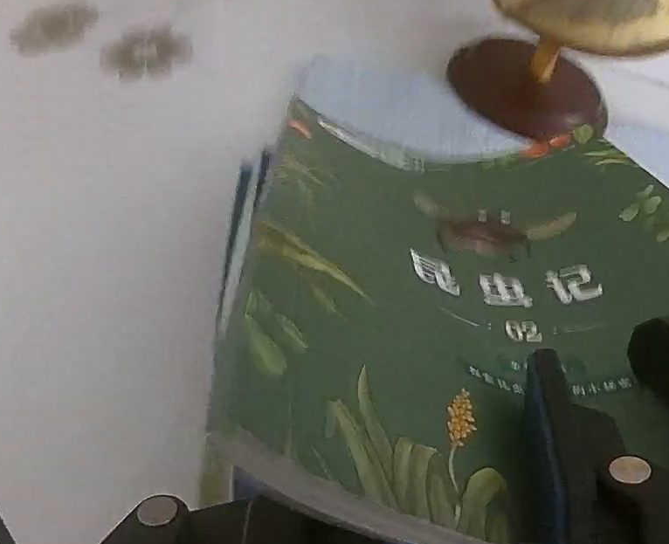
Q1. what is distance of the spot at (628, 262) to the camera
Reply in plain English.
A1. About 6.3 inches from the camera.

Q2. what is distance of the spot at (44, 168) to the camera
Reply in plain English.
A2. About 11.8 inches from the camera.

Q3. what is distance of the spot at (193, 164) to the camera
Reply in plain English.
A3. About 12.4 inches from the camera.

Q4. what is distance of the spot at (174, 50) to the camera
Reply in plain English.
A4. About 15.3 inches from the camera.

